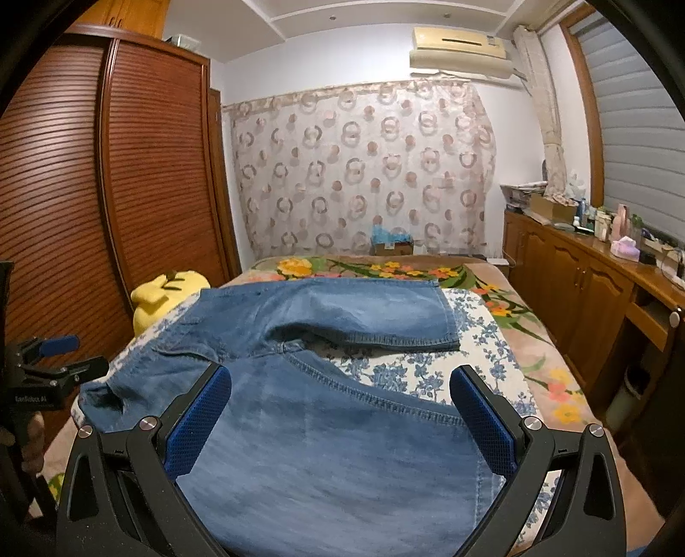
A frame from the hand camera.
**Question:** depth of the point at <472, 185>
a. 3.6 ft
b. 1.5 ft
c. 2.4 ft
d. 5.6 ft
**Answer:** d

**Question:** depth of the point at <263, 243>
a. 3.4 ft
b. 0.7 ft
c. 7.4 ft
d. 1.6 ft
**Answer:** c

**Question:** depth of the point at <454, 236>
a. 6.2 ft
b. 2.8 ft
c. 1.3 ft
**Answer:** a

**Question:** depth of the point at <321, 57>
a. 8.9 ft
b. 4.9 ft
**Answer:** b

**Question:** depth of the point at <302, 137>
a. 3.4 ft
b. 5.9 ft
c. 10.3 ft
**Answer:** b

